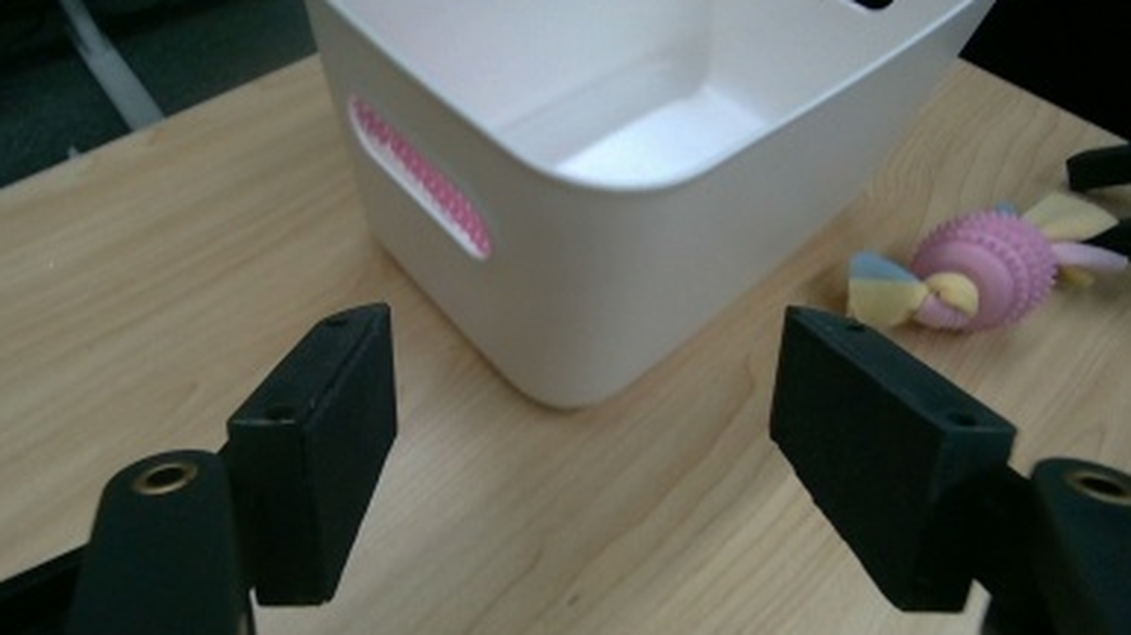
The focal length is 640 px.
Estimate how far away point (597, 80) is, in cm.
39.5
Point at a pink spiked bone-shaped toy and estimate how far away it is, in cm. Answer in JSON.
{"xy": [991, 260], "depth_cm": 27.9}
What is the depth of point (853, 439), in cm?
8.0
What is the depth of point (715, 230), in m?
0.203
